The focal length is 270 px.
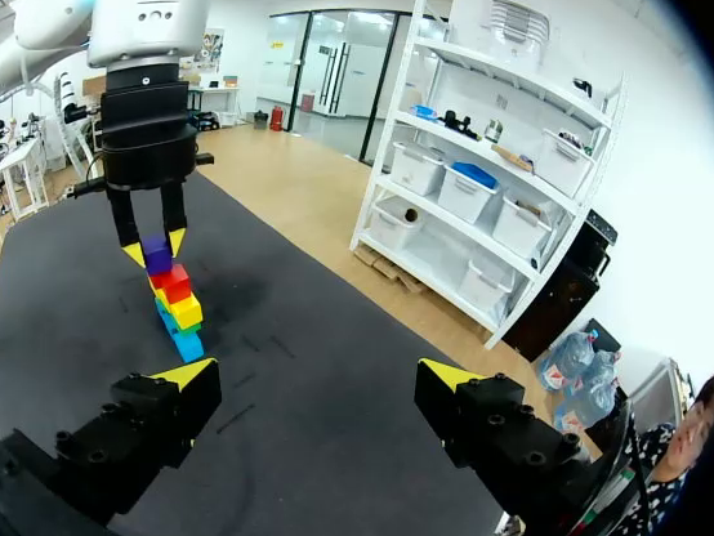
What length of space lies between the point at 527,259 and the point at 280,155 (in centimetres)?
283.9

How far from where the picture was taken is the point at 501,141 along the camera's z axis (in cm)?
138.4

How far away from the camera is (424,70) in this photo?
1.441 metres

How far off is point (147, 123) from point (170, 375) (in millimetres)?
165

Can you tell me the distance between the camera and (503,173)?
144.1 cm

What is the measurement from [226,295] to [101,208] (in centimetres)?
49.2

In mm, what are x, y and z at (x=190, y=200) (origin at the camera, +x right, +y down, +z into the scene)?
(-416, -173, 579)

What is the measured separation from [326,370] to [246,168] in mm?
2683

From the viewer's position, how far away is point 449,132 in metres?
1.220

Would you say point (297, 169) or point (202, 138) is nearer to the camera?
point (297, 169)

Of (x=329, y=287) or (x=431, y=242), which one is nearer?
(x=329, y=287)

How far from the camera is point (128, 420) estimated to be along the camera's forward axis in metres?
0.045

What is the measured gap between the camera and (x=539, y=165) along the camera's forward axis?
980 mm

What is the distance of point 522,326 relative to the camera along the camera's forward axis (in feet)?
4.627

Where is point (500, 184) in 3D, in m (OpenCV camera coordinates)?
(0.902, -0.507, 1.468)

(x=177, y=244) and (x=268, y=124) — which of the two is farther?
(x=268, y=124)

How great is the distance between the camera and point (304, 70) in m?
3.251
